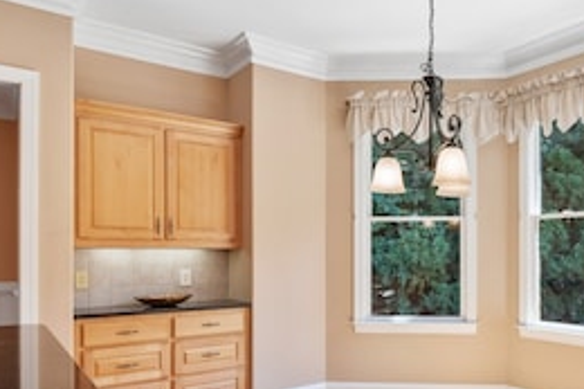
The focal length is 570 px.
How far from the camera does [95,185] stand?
168 inches

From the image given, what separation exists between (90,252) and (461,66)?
3.14m

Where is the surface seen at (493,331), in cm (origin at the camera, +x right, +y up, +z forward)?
(162, -110, 422)

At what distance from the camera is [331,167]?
482 centimetres

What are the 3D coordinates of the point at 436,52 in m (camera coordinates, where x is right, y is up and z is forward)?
(1.20, 1.13, 4.53)

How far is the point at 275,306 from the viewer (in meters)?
4.51

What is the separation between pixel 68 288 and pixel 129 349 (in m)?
0.57

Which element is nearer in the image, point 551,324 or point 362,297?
point 551,324

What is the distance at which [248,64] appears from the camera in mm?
4670

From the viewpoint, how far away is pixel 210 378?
14.0 feet

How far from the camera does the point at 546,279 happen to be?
395 centimetres

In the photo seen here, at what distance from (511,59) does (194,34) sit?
240 centimetres

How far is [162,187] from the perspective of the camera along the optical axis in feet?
14.7

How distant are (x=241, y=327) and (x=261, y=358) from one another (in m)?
0.29

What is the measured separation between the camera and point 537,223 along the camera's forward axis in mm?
4054

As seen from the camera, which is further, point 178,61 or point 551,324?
point 178,61

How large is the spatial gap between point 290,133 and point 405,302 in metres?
1.64

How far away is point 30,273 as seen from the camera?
376 centimetres

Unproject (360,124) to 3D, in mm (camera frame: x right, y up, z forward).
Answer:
(600, 547, 4663)

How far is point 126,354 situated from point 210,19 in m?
2.34
